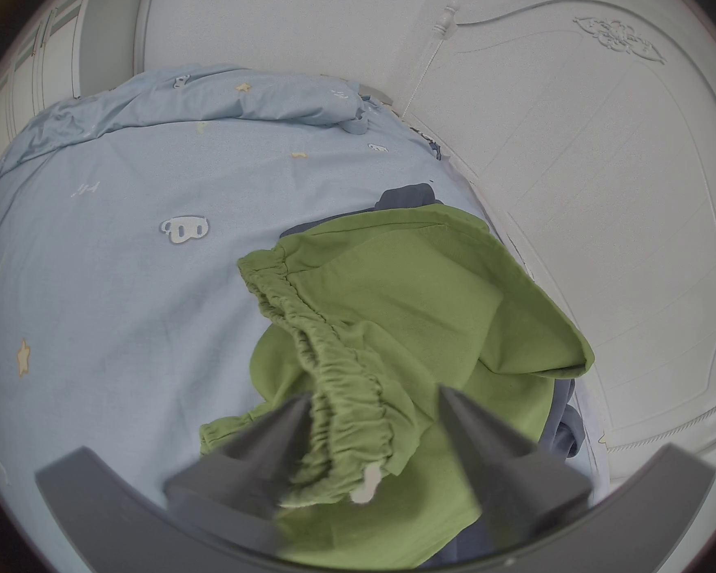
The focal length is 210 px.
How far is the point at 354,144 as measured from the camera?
1.313 ft

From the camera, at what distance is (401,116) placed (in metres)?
0.752

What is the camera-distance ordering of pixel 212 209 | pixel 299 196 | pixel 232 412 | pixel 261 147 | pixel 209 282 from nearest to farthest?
pixel 232 412, pixel 209 282, pixel 212 209, pixel 299 196, pixel 261 147

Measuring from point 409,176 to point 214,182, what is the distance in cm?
34.5

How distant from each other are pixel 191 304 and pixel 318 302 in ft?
0.357

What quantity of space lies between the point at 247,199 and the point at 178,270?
0.115 m

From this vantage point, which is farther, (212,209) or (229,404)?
(212,209)

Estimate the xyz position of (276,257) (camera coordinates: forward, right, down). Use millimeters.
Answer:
(152, -61, -22)

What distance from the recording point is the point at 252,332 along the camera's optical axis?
0.156 metres

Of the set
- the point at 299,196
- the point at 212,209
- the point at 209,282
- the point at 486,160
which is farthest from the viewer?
the point at 486,160

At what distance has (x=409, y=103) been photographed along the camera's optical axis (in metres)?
0.696

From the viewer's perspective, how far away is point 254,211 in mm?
219

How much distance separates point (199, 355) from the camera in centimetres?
13.2

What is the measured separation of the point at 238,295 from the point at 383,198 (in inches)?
7.48

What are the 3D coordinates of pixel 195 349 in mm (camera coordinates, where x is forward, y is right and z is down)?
(133, -122, 47)

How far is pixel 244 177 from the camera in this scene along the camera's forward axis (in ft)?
0.798

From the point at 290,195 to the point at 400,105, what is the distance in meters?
0.907

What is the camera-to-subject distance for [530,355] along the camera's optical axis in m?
0.159

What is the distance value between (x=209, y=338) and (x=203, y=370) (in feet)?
0.080

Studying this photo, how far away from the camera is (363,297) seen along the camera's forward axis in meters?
0.157

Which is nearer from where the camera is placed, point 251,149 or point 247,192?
point 247,192

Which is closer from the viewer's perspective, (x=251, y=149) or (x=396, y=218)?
(x=396, y=218)

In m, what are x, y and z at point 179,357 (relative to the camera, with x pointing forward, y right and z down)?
(0.126, -0.133, 0.052)
